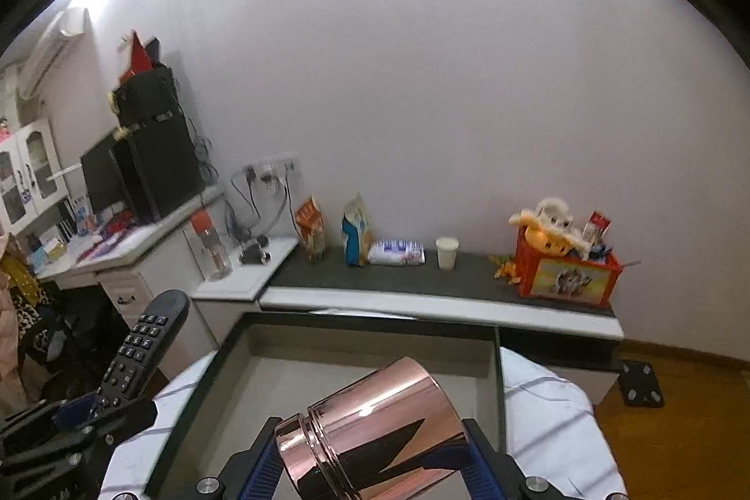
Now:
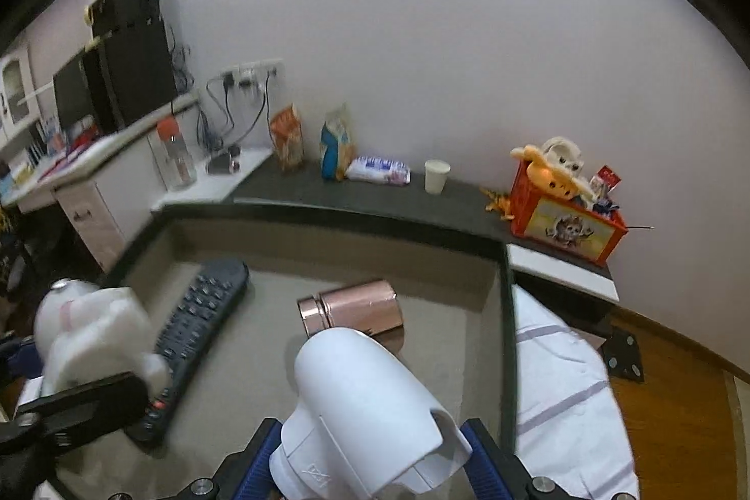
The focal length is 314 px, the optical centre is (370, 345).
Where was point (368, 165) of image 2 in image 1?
[386, 248]
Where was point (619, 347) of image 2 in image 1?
[636, 379]
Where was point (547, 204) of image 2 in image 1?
[547, 263]
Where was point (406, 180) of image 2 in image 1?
[422, 259]
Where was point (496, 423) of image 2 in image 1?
[496, 446]
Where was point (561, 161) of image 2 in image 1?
[553, 220]
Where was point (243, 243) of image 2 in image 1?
[311, 342]
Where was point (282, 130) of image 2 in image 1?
[305, 221]
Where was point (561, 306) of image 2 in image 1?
[567, 355]
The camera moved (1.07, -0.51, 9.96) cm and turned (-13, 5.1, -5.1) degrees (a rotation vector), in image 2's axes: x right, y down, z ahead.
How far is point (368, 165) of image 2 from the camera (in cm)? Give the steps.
Match in image 1: (386, 248)
Lens distortion: too large to triangulate
Estimated depth ≈ 87.0 cm
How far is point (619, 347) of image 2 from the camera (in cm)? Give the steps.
Match in image 1: (636, 379)
Lens distortion: too large to triangulate
Estimated depth ≈ 105.3 cm
